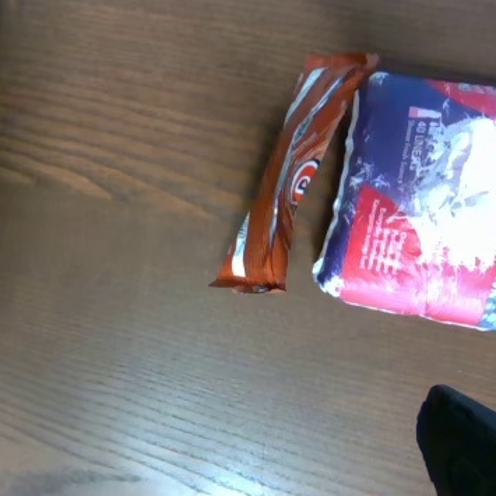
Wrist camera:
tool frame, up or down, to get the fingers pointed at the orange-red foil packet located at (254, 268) down
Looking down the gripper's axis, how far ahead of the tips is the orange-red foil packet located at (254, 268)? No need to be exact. 7 inches
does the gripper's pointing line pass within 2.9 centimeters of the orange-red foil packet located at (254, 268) no
